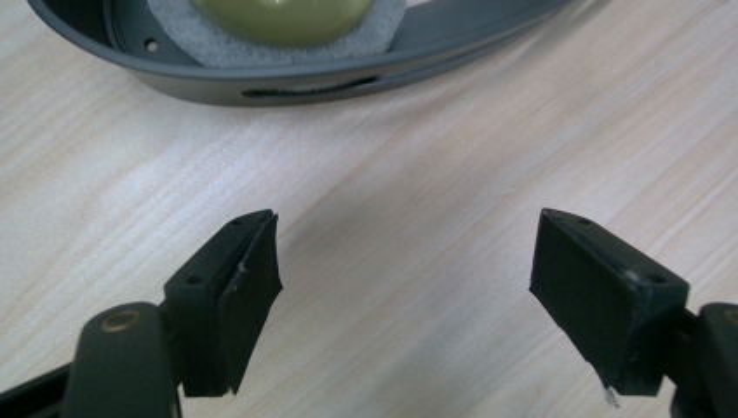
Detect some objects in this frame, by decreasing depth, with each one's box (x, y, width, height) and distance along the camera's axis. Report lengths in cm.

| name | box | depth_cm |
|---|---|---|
| dark gray plastic tray | [28, 0, 543, 106] | 14.1 |
| gray foam pad | [148, 0, 259, 68] | 10.9 |

